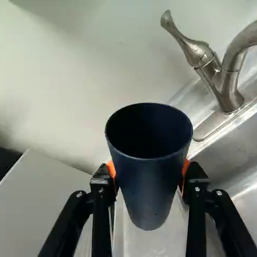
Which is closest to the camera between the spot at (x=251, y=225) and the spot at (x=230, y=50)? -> The spot at (x=230, y=50).
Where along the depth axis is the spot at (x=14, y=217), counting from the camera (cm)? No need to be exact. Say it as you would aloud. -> Twenty-eight centimetres.
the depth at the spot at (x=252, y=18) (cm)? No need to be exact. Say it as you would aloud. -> Twenty-nine centimetres.
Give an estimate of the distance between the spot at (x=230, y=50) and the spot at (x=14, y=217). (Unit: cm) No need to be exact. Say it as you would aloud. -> Forty-nine centimetres.
